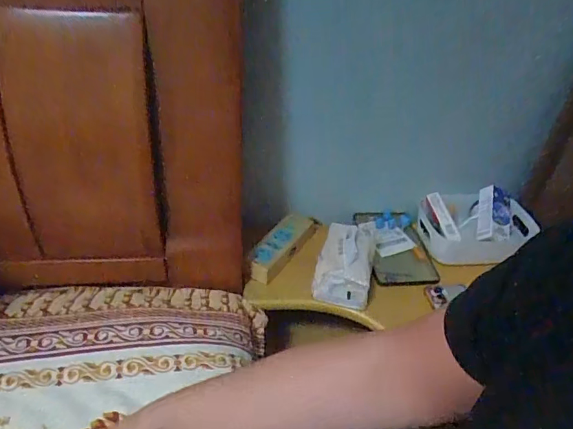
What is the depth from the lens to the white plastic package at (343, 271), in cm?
76.8
